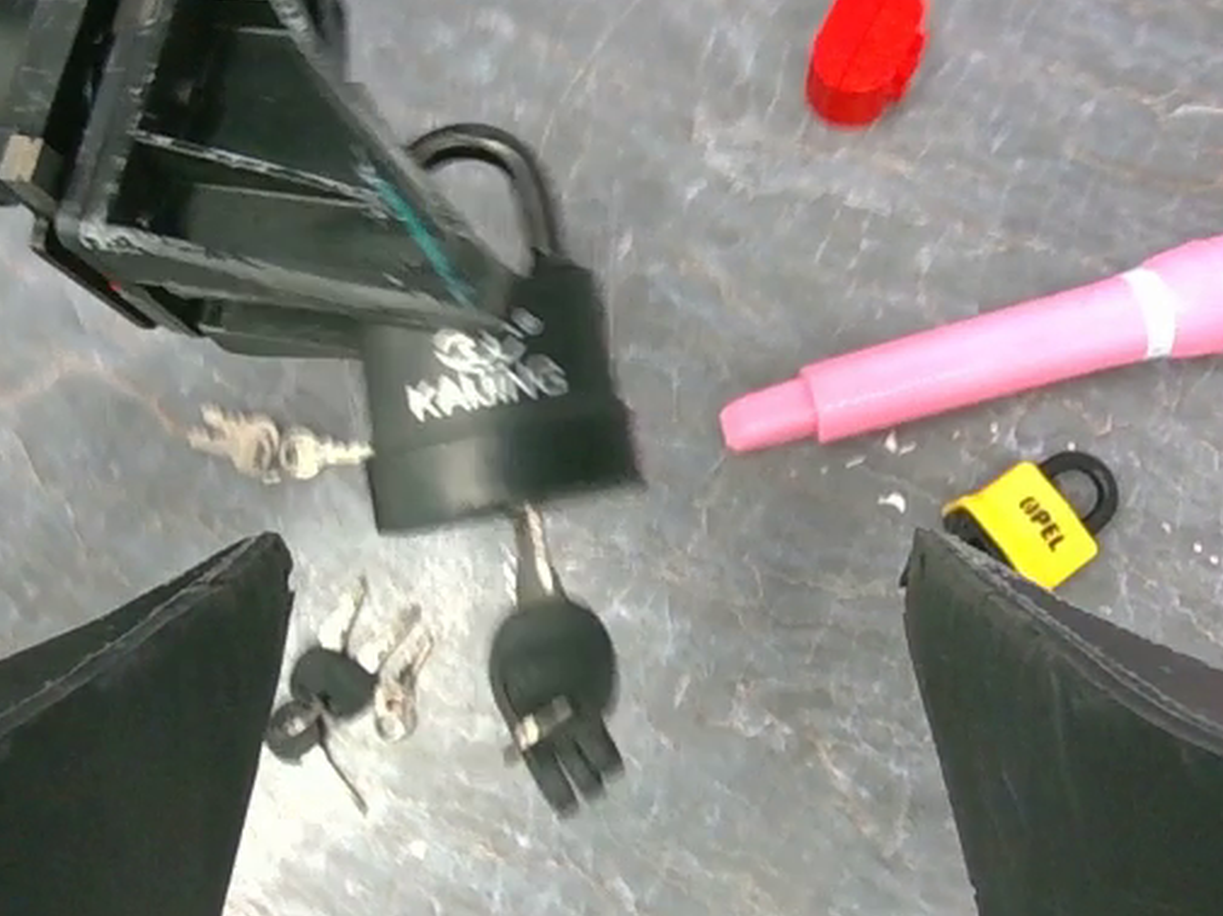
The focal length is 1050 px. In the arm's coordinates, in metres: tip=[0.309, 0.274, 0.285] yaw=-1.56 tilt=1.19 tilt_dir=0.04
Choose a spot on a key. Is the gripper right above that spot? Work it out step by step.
Key: pixel (548, 650)
Spot straight below the gripper: (657, 688)
Offset right in the picture ≈ -0.016 m
Offset up in the picture ≈ -0.007 m (measured parallel to the ground, though from here the point appears above the landing spot)
Picture right, in the arm's axes = (cos(yaw), sin(yaw)) = (cos(-1.56), sin(-1.56)) = (0.011, -1.000)
Picture up, in the arm's axes = (-sin(yaw), cos(yaw)) = (1.000, 0.011)
Move = offset right × picture right + offset up × picture up = -0.016 × (0.011, -1.000) + (-0.007) × (1.000, 0.011) = (-0.007, 0.016) m
New position = tip + move = (0.309, 0.274) + (-0.007, 0.016) = (0.302, 0.290) m
Length of the move = √((-0.007)² + 0.016²) = 0.017 m
Lined up (within 0.02 m)? 0.017 < 0.02, so yes
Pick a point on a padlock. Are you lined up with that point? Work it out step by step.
Padlock: pixel (500, 420)
Spot straight below the gripper: (657, 688)
Offset right in the picture ≈ -0.025 m
Offset up in the picture ≈ 0.037 m
Picture right, in the arm's axes = (cos(yaw), sin(yaw)) = (cos(-1.56), sin(-1.56)) = (0.011, -1.000)
Picture up, in the arm's axes = (-sin(yaw), cos(yaw)) = (1.000, 0.011)
Move = offset right × picture right + offset up × picture up = -0.025 × (0.011, -1.000) + 0.037 × (1.000, 0.011) = (0.037, 0.025) m
New position = tip + move = (0.309, 0.274) + (0.037, 0.025) = (0.346, 0.299) m
Length of the move = √(0.037² + 0.025²) = 0.045 m
Lined up (within 0.02 m)? 0.045 ≥ 0.02, so no
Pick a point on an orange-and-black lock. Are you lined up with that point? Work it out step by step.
Orange-and-black lock: pixel (1020, 522)
Spot straight below the gripper: (657, 688)
Offset right in the picture ≈ 0.138 m
Offset up in the picture ≈ 0.057 m
Picture right, in the arm's axes = (cos(yaw), sin(yaw)) = (cos(-1.56), sin(-1.56)) = (0.011, -1.000)
Picture up, in the arm's axes = (-sin(yaw), cos(yaw)) = (1.000, 0.011)
Move = offset right × picture right + offset up × picture up = 0.138 × (0.011, -1.000) + 0.057 × (1.000, 0.011) = (0.059, -0.137) m
New position = tip + move = (0.309, 0.274) + (0.059, -0.137) = (0.368, 0.137) m
Length of the move = √(0.059² + (-0.137)²) = 0.149 m
Lined up (within 0.02 m)? 0.149 ≥ 0.02, so no
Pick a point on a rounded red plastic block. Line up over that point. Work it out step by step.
Rounded red plastic block: pixel (870, 37)
Spot straight below the gripper: (657, 688)
Offset right in the picture ≈ 0.097 m
Offset up in the picture ≈ 0.269 m
Picture right, in the arm's axes = (cos(yaw), sin(yaw)) = (cos(-1.56), sin(-1.56)) = (0.011, -1.000)
Picture up, in the arm's axes = (-sin(yaw), cos(yaw)) = (1.000, 0.011)
Move = offset right × picture right + offset up × picture up = 0.097 × (0.011, -1.000) + 0.269 × (1.000, 0.011) = (0.270, -0.094) m
New position = tip + move = (0.309, 0.274) + (0.270, -0.094) = (0.579, 0.180) m
Length of the move = √(0.270² + (-0.094)²) = 0.286 m
Lined up already (within 0.02 m)? 0.286 ≥ 0.02, so no
